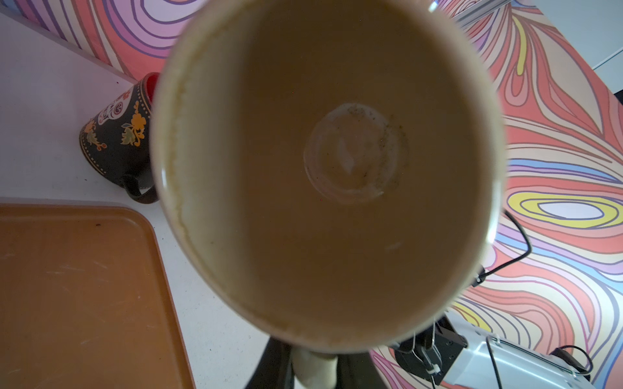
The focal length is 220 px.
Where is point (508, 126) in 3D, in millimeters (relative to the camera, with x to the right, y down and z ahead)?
(540, -169, 600)

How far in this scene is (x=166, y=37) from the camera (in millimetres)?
379

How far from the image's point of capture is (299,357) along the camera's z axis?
0.062 metres

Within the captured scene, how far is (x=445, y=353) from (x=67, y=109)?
1.671 feet

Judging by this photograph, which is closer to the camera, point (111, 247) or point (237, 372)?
point (111, 247)

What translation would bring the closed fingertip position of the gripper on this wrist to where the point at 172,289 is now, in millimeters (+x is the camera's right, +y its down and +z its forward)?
(-186, 71, 194)

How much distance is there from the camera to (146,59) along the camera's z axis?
0.393m

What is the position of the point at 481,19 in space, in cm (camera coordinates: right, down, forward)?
(49.6, -47.7, 64.2)

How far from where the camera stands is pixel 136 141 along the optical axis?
247 millimetres

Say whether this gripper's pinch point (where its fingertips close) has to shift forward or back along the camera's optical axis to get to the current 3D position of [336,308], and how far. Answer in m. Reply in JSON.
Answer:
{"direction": "back", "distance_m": 0.023}

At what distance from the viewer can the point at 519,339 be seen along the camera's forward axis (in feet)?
1.818

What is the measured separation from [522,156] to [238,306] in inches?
31.28

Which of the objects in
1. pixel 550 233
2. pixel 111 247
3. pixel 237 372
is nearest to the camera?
pixel 111 247

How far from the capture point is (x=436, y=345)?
0.758 feet

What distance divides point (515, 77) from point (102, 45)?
939mm

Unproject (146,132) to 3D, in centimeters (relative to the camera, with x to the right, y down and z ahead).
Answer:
(-18.7, -6.2, 24.3)

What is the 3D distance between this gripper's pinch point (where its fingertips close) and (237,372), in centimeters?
32.6

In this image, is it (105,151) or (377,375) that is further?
(105,151)

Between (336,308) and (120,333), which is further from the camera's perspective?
(120,333)

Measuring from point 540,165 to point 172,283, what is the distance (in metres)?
0.854

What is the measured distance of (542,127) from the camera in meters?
0.578

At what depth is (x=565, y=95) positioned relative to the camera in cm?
57.1

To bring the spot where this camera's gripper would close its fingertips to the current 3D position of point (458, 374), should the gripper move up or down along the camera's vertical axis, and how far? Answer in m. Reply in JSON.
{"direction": "down", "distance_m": 0.137}

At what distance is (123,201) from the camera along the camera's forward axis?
27.6cm

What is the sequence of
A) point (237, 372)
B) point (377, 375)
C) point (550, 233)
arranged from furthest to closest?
point (550, 233), point (237, 372), point (377, 375)

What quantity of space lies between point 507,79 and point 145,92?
33.16 inches

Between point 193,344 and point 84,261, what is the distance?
0.511 ft
